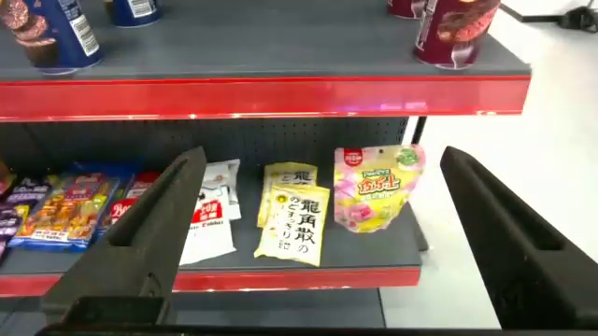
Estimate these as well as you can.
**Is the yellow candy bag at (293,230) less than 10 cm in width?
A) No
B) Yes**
A)

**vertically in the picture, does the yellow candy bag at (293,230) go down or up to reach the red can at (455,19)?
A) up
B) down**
A)

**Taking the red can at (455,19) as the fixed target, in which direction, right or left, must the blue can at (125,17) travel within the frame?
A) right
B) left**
A)

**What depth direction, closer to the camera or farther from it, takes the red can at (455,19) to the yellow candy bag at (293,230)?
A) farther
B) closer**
A)

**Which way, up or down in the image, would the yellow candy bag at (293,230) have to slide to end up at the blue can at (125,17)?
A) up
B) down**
A)

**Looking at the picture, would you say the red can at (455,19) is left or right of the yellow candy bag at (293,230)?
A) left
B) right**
B)

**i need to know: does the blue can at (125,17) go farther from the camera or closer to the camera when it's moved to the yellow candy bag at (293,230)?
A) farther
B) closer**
A)

